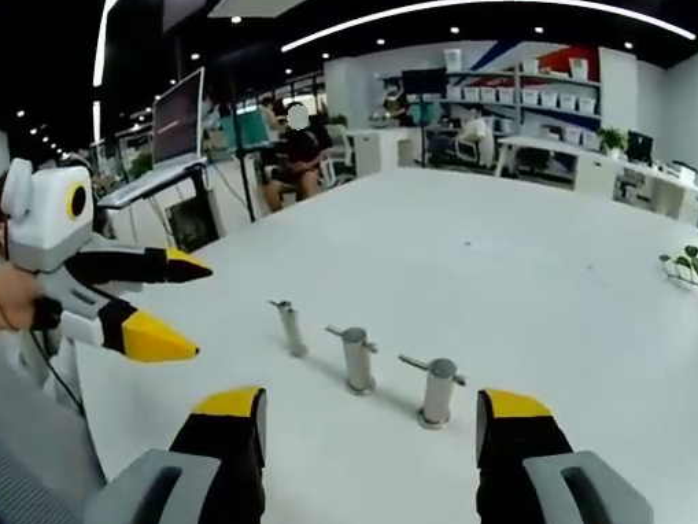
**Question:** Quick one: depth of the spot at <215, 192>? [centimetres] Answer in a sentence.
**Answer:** Relative to the camera, the spot at <215, 192> sits at a depth of 194.4 cm.

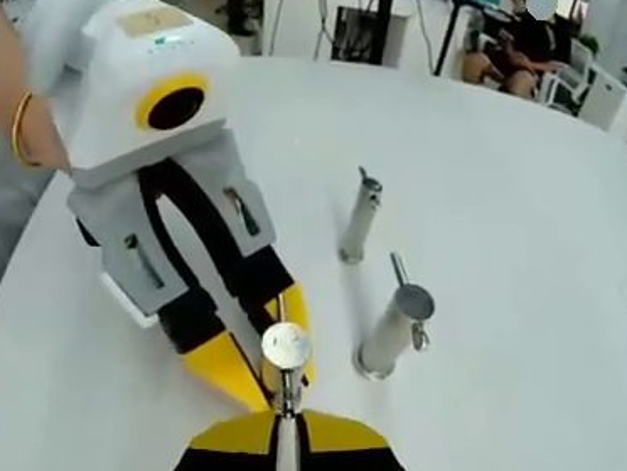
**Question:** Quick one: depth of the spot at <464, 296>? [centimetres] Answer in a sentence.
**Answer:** Relative to the camera, the spot at <464, 296> sits at a depth of 23.8 cm.

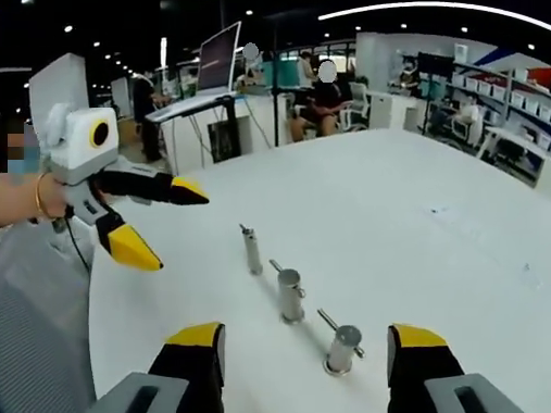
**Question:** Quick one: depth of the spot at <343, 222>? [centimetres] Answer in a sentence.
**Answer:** Relative to the camera, the spot at <343, 222> sits at a depth of 34.9 cm.

